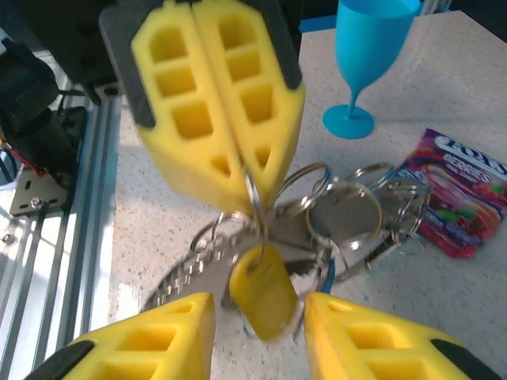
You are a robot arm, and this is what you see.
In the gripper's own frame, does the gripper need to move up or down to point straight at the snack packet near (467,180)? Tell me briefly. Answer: The gripper should go down.
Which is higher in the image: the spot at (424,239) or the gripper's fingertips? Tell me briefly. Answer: In the image, the spot at (424,239) appears higher than the gripper's fingertips.
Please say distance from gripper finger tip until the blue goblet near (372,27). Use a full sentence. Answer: Right now, the blue goblet near (372,27) is 319 mm from the gripper tips.
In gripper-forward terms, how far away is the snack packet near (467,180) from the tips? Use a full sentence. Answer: Along the gripper's pointing direction, the snack packet near (467,180) lies ahead of the fingertips by 255 mm.
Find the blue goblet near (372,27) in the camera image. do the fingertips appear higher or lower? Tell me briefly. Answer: The fingertips are lower in the camera image.
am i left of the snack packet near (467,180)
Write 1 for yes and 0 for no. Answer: 1
